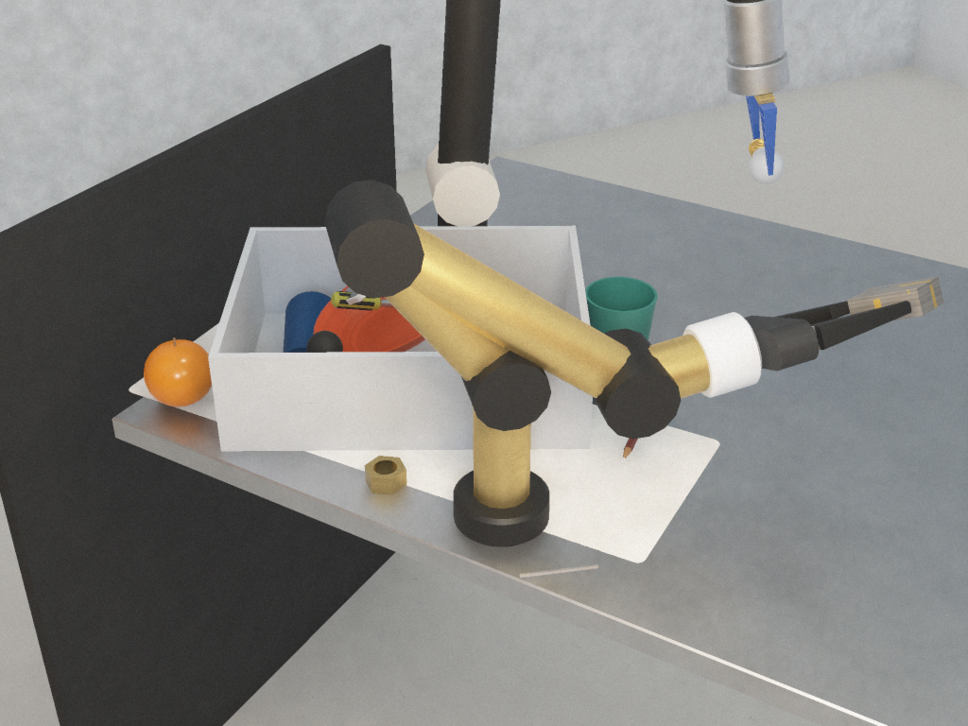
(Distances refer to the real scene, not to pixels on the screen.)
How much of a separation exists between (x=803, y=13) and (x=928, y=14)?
0.58m

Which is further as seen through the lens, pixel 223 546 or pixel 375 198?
pixel 223 546

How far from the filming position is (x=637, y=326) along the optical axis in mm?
1451

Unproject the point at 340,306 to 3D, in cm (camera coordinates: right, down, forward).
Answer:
(-16.1, -6.3, 146.1)

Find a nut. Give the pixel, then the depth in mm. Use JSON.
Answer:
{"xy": [386, 475], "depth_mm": 1339}

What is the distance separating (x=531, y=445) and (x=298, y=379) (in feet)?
0.86

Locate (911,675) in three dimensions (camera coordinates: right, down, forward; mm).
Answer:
(372, 271, 1129)

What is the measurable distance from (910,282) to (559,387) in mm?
368

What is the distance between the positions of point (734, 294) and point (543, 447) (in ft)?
1.41

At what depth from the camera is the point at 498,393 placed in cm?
118.0

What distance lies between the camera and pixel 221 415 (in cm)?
138.4

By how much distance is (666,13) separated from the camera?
4.35 metres

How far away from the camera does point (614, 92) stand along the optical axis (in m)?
4.40

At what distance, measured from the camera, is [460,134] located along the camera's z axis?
160.2 centimetres

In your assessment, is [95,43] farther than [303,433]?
Yes

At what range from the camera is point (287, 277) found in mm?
1625

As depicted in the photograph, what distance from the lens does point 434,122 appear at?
13.563 ft

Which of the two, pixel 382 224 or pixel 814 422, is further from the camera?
pixel 814 422
